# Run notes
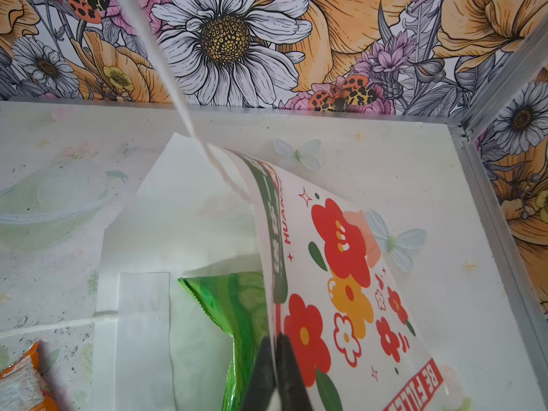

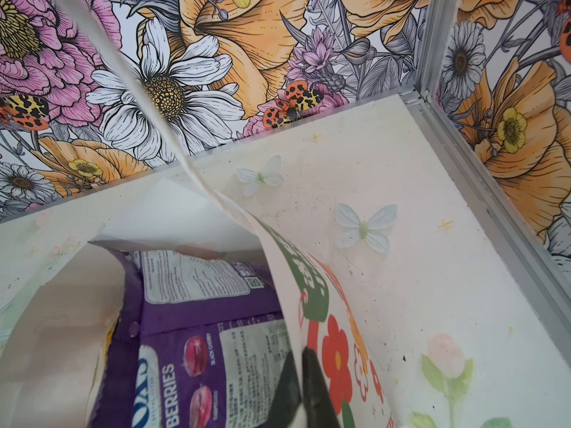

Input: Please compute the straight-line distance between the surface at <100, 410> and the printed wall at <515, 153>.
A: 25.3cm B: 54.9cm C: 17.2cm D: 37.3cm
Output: B
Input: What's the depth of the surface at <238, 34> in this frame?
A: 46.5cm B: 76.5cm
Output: A
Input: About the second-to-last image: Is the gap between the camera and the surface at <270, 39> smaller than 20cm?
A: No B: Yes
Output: A
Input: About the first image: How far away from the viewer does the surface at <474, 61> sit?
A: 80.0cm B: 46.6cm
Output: B
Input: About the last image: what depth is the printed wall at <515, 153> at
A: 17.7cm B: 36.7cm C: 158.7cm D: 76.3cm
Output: B
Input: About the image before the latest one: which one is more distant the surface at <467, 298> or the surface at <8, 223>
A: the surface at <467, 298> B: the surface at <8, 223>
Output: B
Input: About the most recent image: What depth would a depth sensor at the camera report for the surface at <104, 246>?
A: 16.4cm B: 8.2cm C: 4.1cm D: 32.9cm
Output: A
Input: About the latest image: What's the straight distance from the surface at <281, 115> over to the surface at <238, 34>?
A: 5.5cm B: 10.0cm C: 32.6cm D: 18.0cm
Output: D
